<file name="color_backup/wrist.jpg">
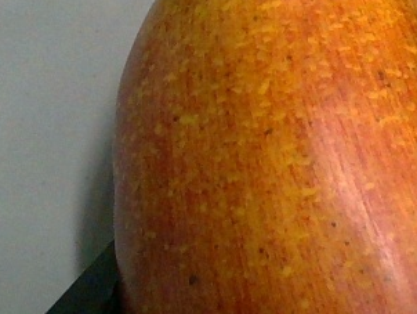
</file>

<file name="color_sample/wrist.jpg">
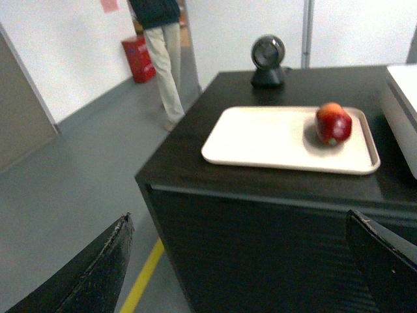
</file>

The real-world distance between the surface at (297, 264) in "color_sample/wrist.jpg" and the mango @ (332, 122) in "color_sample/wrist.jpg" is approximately 26.5 cm.
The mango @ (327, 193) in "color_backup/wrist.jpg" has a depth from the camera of 6.0 cm.
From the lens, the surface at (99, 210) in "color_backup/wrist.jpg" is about 11.8 cm away.
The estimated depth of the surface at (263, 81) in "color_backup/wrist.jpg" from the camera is 6.4 cm.
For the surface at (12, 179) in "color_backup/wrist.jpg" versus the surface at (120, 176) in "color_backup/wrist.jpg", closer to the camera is the surface at (120, 176) in "color_backup/wrist.jpg".
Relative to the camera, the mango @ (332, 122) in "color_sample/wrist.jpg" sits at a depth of 44.8 cm.
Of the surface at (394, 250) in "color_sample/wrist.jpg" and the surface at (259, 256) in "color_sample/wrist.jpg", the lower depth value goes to the surface at (394, 250) in "color_sample/wrist.jpg".
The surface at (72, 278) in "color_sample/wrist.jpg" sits 6.9 cm from the camera.
